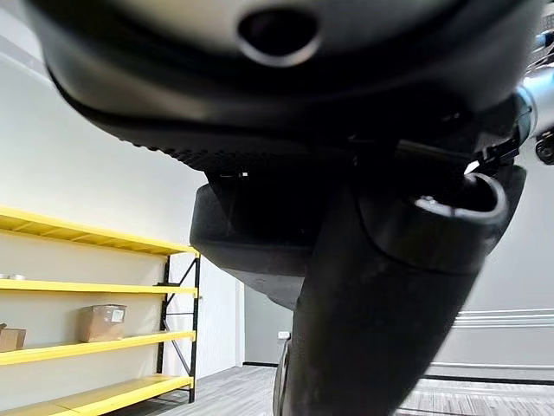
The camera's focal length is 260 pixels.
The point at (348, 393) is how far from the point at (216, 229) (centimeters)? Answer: Somewhere around 6.4 cm.
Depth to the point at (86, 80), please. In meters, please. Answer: About 0.047 m from the camera.
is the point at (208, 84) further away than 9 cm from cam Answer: No.
